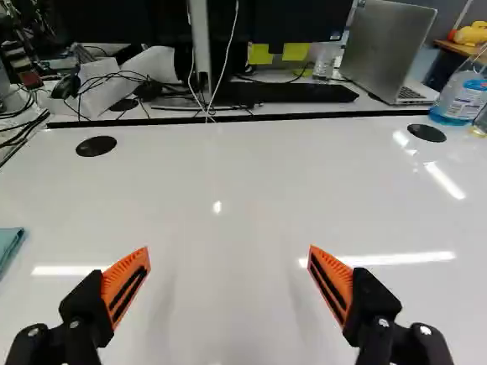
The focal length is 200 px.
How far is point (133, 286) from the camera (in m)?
0.153
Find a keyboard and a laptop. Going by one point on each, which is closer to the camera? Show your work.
Keyboard: at (247, 93), depth ≈ 60.6 cm
Laptop: at (389, 30), depth ≈ 54.9 cm
Compare the depths: 54.9 < 60.6
Closer to the camera: laptop
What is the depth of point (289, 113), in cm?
57.1
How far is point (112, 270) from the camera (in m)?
0.140
